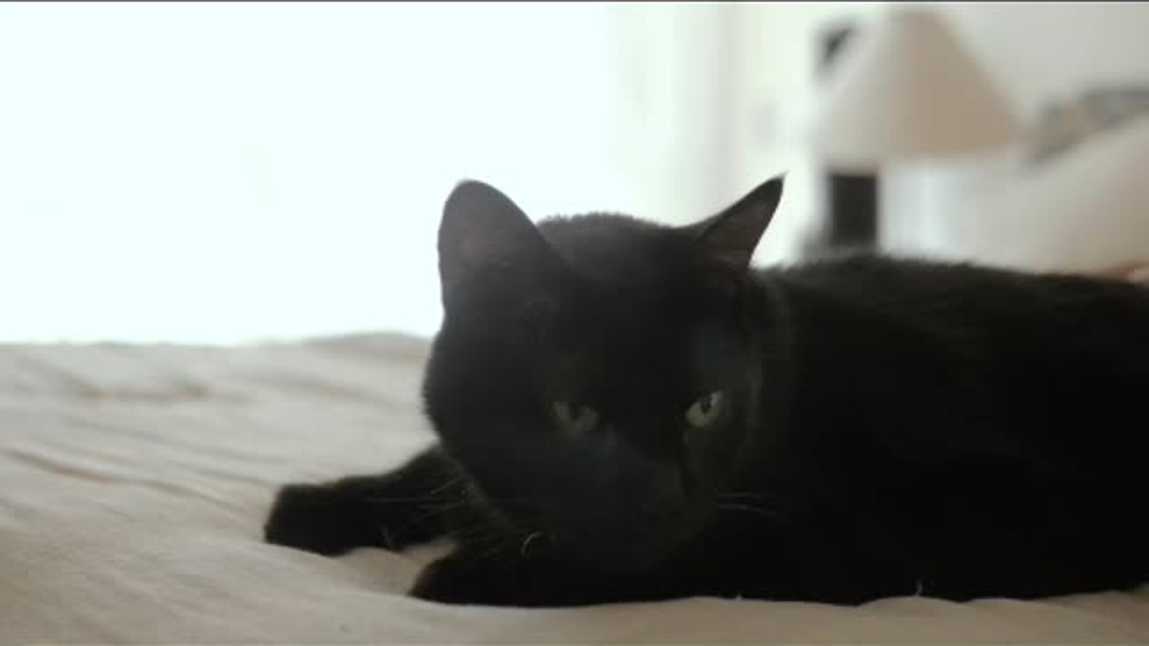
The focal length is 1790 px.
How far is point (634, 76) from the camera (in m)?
3.375
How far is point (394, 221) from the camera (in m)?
3.145
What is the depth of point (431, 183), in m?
3.154
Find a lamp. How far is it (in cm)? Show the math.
Position in the image: (902, 117)
Edges: (839, 237), (945, 22)
Size in pixels = √((945 - 839)² + (237 - 22)²) = 240 px
Real size ≈ 35.0 cm
Depth = focal length · real size / size in pixels = 1790 · 35.0 / 240 = 261.0 cm
